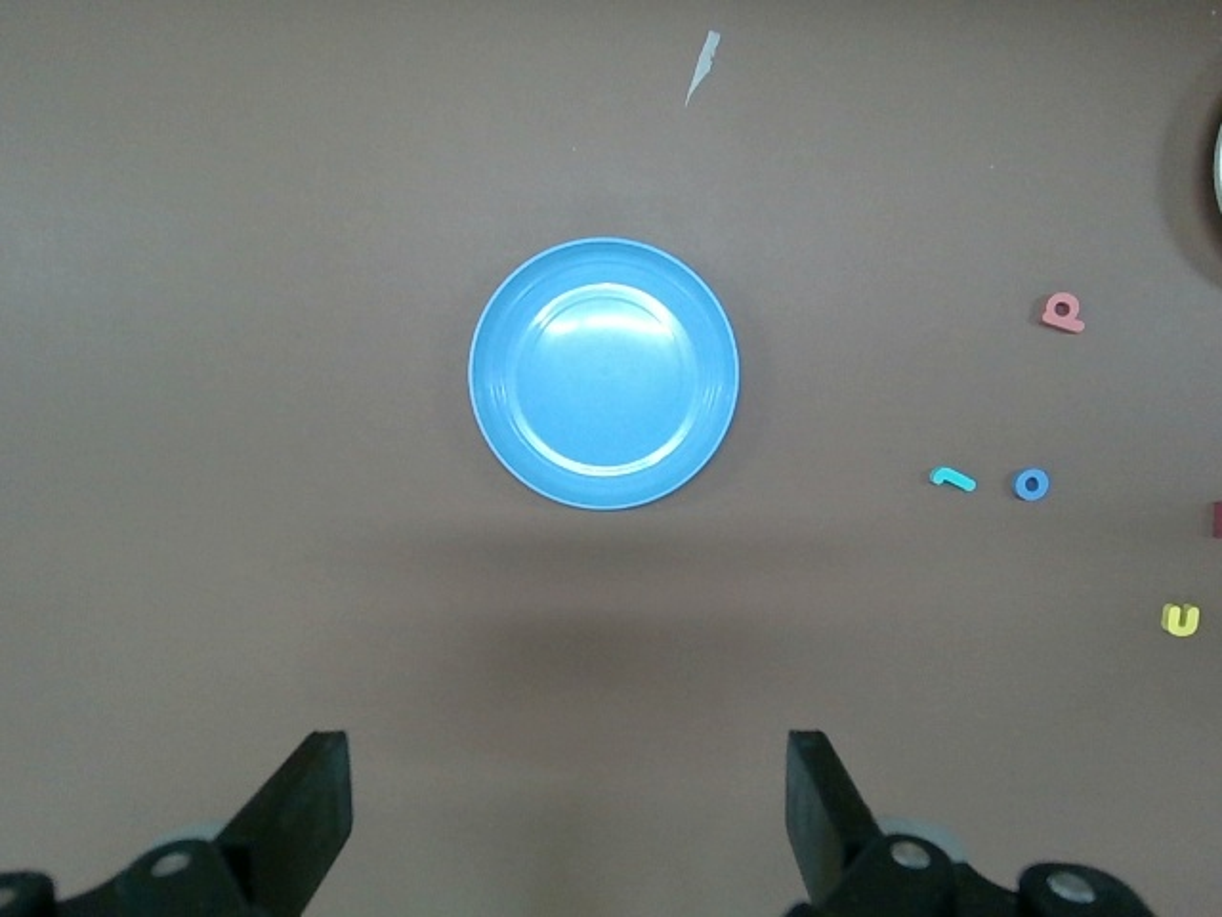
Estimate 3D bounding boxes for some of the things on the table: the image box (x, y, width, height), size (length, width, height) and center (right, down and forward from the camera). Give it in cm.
- blue plate: [470, 239, 269, 271]; [19.3, 19.1, 1.8]; [-0.5, -6.2, 55.5] cm

